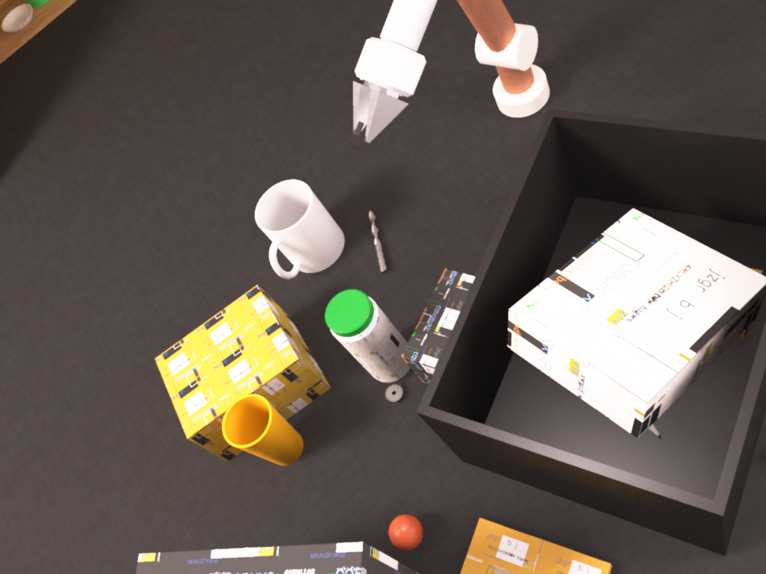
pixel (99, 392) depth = 121.7 cm.
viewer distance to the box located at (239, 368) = 101.6 cm.
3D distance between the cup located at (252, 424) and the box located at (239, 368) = 7.4 cm.
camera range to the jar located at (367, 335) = 93.0 cm.
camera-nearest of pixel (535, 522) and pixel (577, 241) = Pixel (535, 522).
